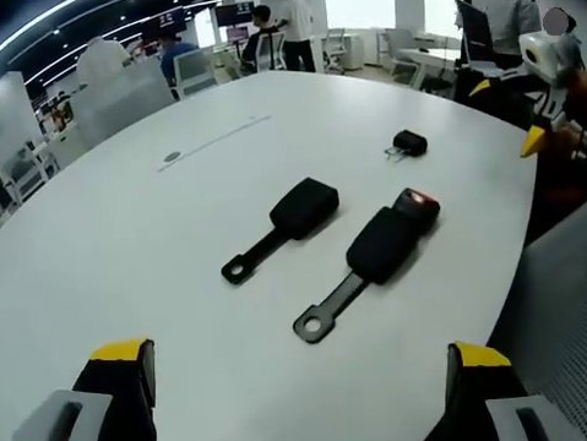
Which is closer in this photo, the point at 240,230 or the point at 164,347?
the point at 164,347

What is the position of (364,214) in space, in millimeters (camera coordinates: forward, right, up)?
(305, 85, 7)

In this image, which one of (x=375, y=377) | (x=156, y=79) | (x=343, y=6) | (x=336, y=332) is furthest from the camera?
(x=343, y=6)

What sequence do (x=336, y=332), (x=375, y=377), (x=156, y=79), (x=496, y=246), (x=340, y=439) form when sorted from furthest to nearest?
(x=156, y=79), (x=496, y=246), (x=336, y=332), (x=375, y=377), (x=340, y=439)

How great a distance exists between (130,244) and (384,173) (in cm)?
38.3

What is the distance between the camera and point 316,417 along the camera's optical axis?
0.510 ft

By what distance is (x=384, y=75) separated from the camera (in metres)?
3.266

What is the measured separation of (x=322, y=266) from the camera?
26.0 centimetres

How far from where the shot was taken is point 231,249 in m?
0.292

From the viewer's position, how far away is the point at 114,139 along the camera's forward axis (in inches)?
28.40

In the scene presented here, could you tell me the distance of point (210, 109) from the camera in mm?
703

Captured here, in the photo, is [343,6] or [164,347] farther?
[343,6]

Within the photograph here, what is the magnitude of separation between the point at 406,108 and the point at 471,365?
61.5 cm

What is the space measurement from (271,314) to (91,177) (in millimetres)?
629

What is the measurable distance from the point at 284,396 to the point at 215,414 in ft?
0.200

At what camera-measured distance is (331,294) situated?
0.757 feet

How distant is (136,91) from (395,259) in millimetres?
1159

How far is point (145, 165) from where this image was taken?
19.57 inches

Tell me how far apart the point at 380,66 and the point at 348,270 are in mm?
4600

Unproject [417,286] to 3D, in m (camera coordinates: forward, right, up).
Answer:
(0.226, 0.119, -0.063)

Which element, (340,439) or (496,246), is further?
(496,246)

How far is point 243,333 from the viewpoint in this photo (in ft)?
0.708

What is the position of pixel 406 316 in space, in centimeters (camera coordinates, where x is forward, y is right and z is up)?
(20.6, 10.0, -8.6)
